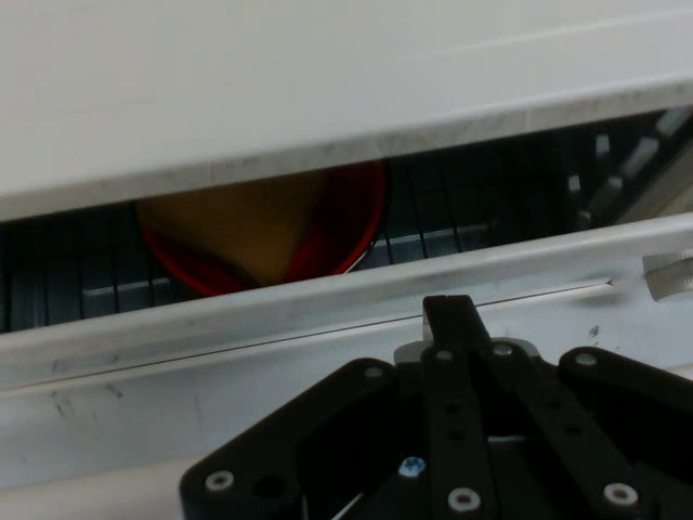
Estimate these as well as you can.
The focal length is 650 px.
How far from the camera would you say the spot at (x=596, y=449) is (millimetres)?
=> Around 104 millimetres.
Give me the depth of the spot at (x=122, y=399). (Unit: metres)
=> Around 0.455 metres.
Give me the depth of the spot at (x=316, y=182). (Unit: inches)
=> Around 15.8 inches.
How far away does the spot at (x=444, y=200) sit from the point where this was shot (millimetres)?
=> Around 468 millimetres.
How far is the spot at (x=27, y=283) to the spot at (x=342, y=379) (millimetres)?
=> Around 406 millimetres.
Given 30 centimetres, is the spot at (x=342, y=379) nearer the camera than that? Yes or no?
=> Yes.
